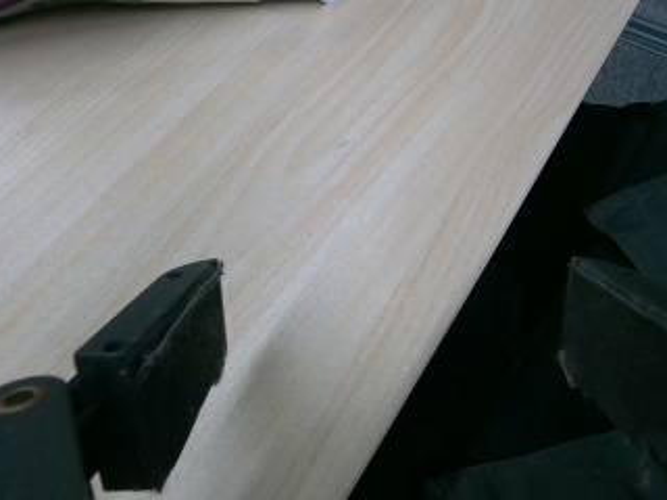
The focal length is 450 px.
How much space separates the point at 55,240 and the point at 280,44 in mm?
102

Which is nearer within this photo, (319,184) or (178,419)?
(178,419)

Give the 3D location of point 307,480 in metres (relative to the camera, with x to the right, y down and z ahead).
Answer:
(-0.006, 0.055, 0.108)

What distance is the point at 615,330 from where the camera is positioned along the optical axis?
7.6cm

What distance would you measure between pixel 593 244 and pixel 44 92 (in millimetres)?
300

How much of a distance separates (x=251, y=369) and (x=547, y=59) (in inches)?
5.85

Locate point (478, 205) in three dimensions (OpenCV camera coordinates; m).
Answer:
(0.045, -0.014, 0.137)

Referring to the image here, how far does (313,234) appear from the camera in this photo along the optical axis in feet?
0.446

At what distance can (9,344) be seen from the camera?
0.414ft

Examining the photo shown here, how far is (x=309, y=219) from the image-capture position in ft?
0.453

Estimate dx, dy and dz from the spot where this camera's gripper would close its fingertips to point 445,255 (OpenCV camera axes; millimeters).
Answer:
(17, -6, 18)

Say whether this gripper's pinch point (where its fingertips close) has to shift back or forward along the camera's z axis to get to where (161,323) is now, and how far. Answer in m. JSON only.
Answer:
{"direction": "back", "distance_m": 0.040}

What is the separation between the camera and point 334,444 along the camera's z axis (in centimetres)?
11.1

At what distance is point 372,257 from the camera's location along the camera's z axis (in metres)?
0.132

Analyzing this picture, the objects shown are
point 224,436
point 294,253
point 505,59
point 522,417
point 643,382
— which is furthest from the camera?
point 522,417

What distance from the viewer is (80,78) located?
167 millimetres

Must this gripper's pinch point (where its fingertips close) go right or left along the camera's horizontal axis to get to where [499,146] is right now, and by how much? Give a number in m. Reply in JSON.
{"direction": "right", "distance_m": 0.039}

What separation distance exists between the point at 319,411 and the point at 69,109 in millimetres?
134

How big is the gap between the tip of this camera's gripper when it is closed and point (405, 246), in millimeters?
22

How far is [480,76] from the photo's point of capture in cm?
15.9

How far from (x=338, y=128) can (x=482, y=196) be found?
5.3 cm

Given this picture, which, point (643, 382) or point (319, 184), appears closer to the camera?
point (643, 382)

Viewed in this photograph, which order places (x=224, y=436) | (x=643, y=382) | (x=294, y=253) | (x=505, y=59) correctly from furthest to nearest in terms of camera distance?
(x=505, y=59) > (x=294, y=253) > (x=224, y=436) > (x=643, y=382)

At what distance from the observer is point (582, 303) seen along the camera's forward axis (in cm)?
8.6

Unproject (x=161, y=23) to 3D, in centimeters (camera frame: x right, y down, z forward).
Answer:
(-6.6, -8.7, 17.7)

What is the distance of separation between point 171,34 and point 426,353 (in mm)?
150

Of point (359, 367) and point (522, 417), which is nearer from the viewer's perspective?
point (359, 367)
